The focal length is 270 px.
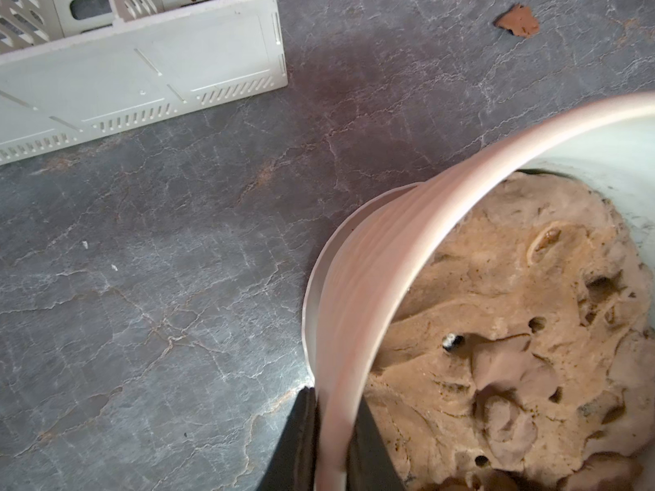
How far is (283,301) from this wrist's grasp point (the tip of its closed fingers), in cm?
14.9

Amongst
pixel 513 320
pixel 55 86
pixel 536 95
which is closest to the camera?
pixel 513 320

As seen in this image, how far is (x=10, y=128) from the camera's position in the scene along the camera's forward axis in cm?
18.6

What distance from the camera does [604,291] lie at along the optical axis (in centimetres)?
11.7

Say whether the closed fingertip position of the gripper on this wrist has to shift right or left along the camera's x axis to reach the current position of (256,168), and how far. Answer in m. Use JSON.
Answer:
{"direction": "left", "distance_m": 0.062}

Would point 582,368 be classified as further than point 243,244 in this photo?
No

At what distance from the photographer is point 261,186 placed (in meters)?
0.236

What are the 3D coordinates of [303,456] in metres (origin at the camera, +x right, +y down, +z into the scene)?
(-0.006, 0.047, 0.066)

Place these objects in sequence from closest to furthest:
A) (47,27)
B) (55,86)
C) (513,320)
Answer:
(513,320) < (55,86) < (47,27)

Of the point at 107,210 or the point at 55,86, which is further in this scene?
the point at 107,210

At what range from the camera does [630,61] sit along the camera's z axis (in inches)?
10.04

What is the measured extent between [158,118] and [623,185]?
0.947 ft

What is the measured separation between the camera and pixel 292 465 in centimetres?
6.3

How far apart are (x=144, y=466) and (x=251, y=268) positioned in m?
0.181

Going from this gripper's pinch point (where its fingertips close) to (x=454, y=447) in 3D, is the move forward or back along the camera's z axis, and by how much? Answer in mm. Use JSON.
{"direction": "forward", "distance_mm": 21}

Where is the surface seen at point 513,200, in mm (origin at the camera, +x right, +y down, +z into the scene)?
(73, -17, 108)

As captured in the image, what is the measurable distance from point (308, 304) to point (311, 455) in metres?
0.169

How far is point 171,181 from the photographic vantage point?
23.2cm

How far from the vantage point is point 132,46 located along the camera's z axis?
153 millimetres

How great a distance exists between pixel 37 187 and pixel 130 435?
0.207 meters

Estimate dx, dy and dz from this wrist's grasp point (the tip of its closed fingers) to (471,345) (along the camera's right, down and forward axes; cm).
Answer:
(6.0, -1.0, 2.2)

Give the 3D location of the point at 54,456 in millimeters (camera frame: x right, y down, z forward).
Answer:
(-225, 163, 230)

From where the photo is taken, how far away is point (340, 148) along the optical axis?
0.787 ft

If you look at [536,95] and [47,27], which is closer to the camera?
[47,27]

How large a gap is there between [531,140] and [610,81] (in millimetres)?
312

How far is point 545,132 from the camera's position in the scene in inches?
2.57

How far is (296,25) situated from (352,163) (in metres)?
0.120
